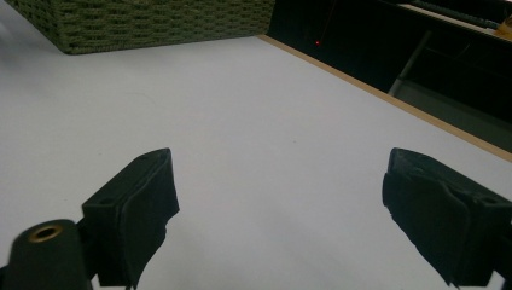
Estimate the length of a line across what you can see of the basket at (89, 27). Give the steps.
True size ≈ 37.3 cm
Opposite edges: (36, 27), (267, 27)
Size in the image = 267 - 36 = 231 px
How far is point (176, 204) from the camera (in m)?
0.097
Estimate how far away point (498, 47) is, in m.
0.852
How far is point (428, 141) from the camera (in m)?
0.340
